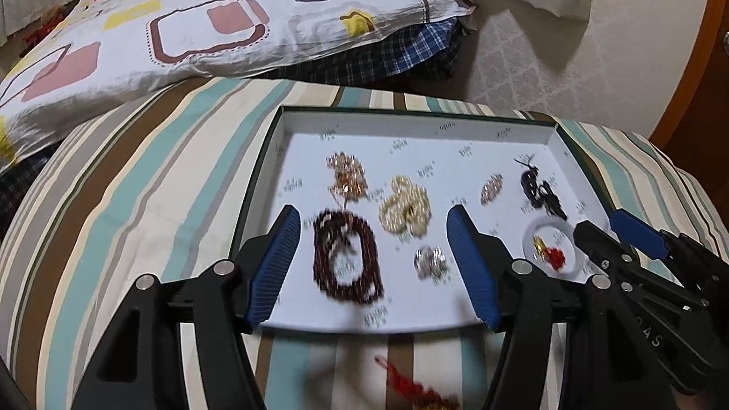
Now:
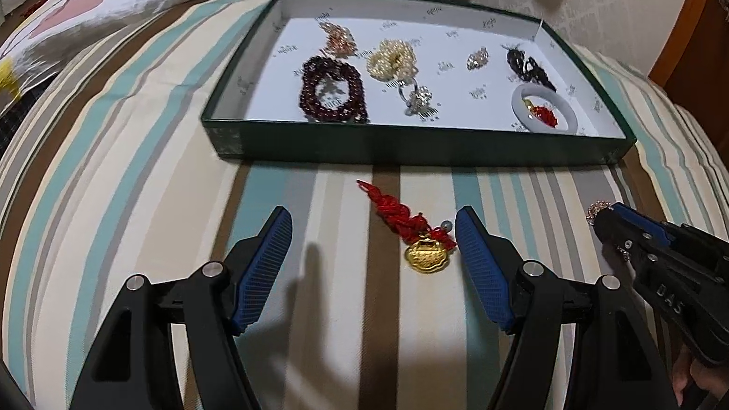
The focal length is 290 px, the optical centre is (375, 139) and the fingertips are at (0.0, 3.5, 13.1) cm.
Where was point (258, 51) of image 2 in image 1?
[263, 190]
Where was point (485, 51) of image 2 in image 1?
[499, 177]
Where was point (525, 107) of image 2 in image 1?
[535, 249]
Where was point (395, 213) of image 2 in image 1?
[410, 390]
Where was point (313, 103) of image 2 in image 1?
[328, 277]
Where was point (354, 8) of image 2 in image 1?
[363, 125]
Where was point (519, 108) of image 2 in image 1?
[530, 251]
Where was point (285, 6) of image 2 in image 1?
[288, 123]
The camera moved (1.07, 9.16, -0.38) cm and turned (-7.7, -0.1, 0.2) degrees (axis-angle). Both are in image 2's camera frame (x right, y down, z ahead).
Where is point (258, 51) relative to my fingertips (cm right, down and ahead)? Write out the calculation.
Match in image 1: (263, 190)
Lens distortion: too large to triangulate
Depth ≈ 22.9 cm
Right of the camera ≈ -10.2 cm
Down from the camera ≈ -7.6 cm
From the fingertips = (right, down, depth) − fingertips = (-10.2, -7.6, 22.9) − (0.0, 3.5, 13.1) = (-10.2, -11.1, 9.8) cm
Between the fingers? no
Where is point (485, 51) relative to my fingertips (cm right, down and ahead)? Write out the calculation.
Match in image 1: (499, 177)
Lens distortion: too large to triangulate
Depth ≈ 27.4 cm
Right of the camera ≈ 11.4 cm
Down from the camera ≈ -9.1 cm
From the fingertips = (right, down, depth) − fingertips = (11.4, -9.1, 27.4) − (0.0, 3.5, 13.1) = (11.4, -12.6, 14.3) cm
Between the fingers? no
